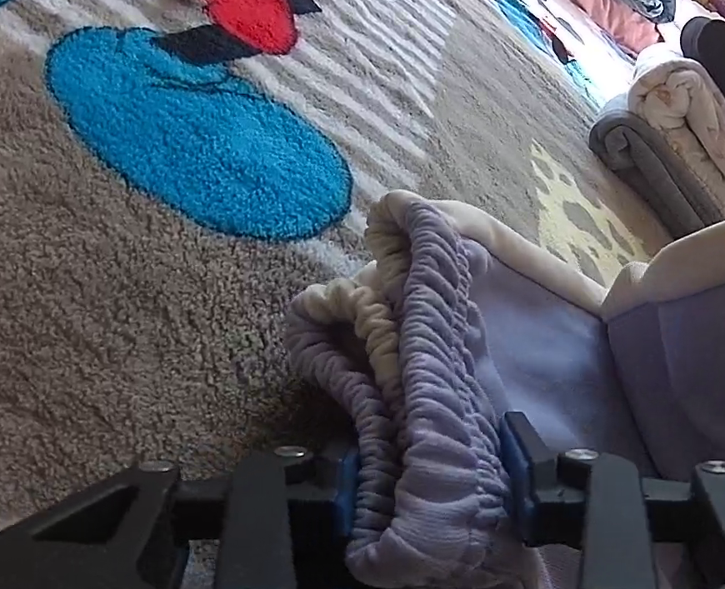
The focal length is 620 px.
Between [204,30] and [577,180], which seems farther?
[577,180]

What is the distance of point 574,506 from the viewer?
0.095 meters

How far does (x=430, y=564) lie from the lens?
3.93 inches

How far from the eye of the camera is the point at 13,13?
161 millimetres

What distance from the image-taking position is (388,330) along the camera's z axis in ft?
0.446

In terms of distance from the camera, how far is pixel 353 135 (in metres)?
0.243

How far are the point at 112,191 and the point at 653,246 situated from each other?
0.404m

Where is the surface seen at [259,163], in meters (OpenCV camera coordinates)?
(-0.034, -0.042, 0.196)

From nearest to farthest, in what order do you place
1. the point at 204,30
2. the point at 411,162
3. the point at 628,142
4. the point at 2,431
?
the point at 2,431 → the point at 204,30 → the point at 411,162 → the point at 628,142

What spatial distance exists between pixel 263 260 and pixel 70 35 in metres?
0.099

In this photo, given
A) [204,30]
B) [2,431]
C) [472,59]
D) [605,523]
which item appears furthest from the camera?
[472,59]

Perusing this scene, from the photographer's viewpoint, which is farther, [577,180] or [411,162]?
[577,180]

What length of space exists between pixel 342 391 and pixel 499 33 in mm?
452

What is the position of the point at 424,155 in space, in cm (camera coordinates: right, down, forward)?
(2.7, -6.1, 27.0)

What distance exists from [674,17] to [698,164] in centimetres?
88.4

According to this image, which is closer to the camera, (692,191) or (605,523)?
(605,523)

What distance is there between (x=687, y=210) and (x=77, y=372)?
0.476 metres

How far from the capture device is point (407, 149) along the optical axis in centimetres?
26.2

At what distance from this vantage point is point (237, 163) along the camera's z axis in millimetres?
190

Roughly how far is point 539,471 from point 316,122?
0.557ft

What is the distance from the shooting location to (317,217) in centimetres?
19.9

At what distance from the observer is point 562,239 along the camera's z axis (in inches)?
12.92

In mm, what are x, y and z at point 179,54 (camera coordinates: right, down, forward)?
(-66, -84, 202)
